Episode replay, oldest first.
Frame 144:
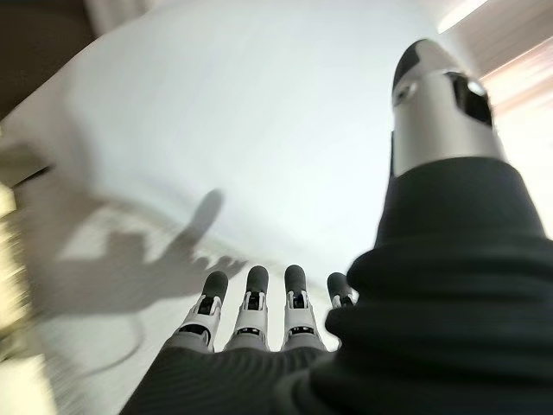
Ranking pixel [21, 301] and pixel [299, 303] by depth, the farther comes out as pixel [21, 301].
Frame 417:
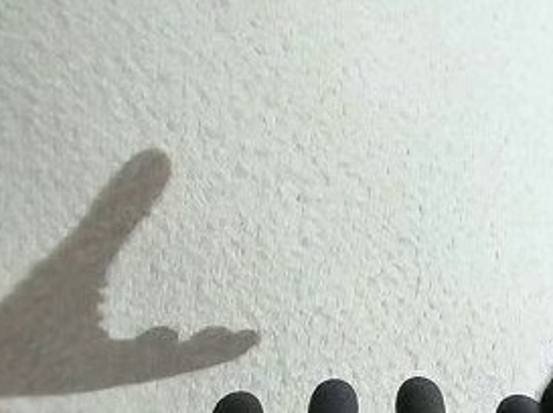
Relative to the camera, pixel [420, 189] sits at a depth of twenty-seven centimetres.
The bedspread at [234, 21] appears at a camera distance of twenty-seven centimetres.
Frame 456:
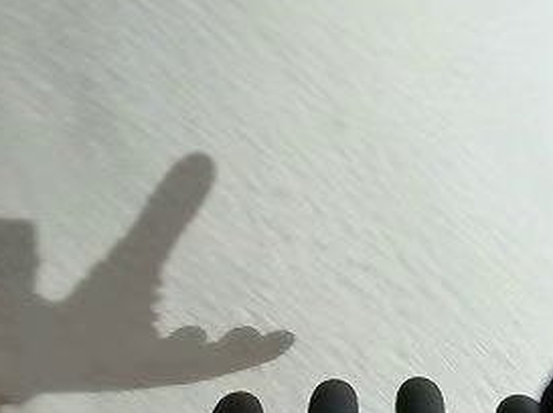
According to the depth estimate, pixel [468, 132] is twenty-seven centimetres from the camera.
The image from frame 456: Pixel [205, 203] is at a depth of twenty-eight centimetres.
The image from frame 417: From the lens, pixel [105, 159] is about twenty-seven centimetres away.
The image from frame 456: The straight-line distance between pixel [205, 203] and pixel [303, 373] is nine centimetres.
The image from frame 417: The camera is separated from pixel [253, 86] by twenty-seven centimetres.
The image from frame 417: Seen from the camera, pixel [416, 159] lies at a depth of twenty-seven centimetres.
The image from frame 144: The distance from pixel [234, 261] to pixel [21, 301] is twenty-four centimetres.
